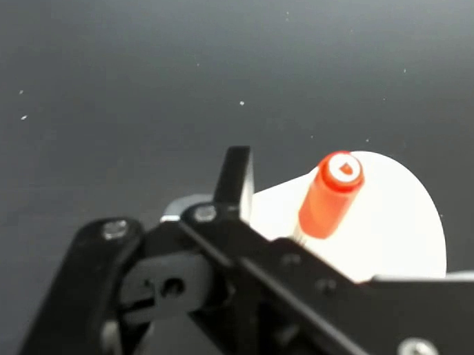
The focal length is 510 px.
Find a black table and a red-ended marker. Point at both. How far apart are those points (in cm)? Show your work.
Black table: at (197, 31), depth ≈ 31.0 cm
Red-ended marker: at (328, 200), depth ≈ 18.9 cm
Offset across the image ≈ 11.0 cm
Depth offset = 31.0 - 18.9 = 12.1 cm
Total distance = sqrt(offset across the image^2 + depth offset^2) = sqrt(11.0^2 + 12.1^2) = 16.4 cm
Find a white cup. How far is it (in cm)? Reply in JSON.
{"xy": [400, 223], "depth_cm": 22.8}
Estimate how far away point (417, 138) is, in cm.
38.9
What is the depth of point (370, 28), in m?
0.384
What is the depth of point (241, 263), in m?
0.092
